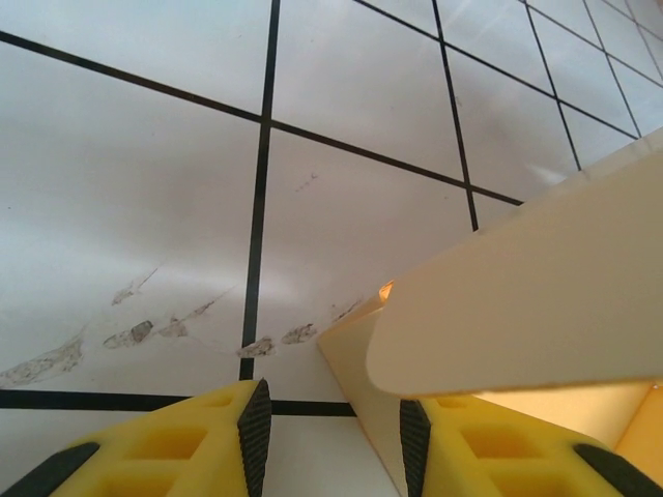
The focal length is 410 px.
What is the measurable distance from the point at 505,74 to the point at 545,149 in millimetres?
56

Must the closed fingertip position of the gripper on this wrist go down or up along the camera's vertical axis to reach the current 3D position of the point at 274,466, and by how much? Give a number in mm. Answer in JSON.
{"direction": "down", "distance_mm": 23}

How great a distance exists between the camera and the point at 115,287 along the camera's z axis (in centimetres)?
10.8

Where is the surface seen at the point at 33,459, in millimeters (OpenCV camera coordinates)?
(-64, 45, 87)

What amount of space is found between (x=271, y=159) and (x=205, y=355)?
7.2 cm

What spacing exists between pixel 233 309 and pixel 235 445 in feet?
0.187

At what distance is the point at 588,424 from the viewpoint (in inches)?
6.99

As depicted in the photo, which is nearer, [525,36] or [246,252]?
[246,252]

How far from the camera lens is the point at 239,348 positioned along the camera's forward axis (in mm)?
116

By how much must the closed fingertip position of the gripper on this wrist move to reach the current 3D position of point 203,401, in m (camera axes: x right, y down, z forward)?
(-0.026, -0.005, -0.015)

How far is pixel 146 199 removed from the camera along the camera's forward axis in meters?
0.121

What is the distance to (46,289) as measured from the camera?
0.329 ft

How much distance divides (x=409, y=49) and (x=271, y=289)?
16.1 cm

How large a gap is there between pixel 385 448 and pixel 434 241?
8.3 centimetres

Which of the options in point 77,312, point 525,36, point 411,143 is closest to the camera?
point 77,312

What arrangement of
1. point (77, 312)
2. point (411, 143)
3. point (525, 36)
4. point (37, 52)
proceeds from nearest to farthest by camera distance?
point (77, 312), point (37, 52), point (411, 143), point (525, 36)

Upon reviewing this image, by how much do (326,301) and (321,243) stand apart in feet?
0.069

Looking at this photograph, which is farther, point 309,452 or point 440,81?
point 440,81

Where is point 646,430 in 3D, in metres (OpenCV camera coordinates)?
(0.145, 0.082, 0.185)

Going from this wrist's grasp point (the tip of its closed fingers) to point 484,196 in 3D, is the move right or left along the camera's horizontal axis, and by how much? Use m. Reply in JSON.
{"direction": "right", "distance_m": 0.073}

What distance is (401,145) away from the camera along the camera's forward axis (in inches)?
7.20

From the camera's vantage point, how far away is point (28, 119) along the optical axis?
0.375 feet

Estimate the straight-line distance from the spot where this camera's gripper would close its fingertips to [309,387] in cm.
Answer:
2.9

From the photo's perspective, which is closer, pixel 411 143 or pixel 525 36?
pixel 411 143

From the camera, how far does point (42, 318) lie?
0.098 m

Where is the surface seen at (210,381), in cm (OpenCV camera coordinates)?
(-3.2, 3.5, 10.9)

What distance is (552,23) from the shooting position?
1.076ft
